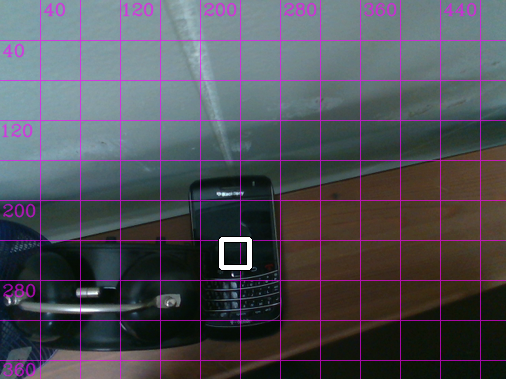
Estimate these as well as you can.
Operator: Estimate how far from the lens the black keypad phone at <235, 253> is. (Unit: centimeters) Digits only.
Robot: 33.3
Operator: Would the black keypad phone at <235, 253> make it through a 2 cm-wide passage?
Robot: no
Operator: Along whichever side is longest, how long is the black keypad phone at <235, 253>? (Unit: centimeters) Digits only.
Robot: 10.4
